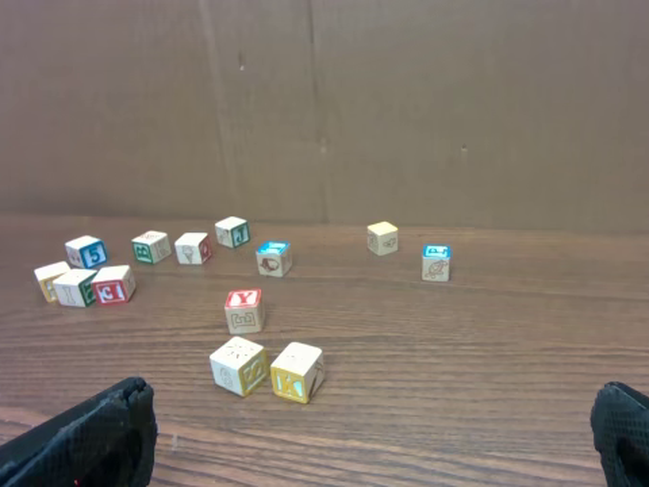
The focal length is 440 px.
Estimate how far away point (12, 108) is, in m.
0.659
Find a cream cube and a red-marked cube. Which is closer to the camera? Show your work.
Cream cube: at (239, 359), depth ≈ 33.5 cm
Red-marked cube: at (112, 284), depth ≈ 45.4 cm
Compare the depths: 33.5 < 45.4
Closer: cream cube
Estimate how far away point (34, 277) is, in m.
0.522
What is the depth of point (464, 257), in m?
0.544
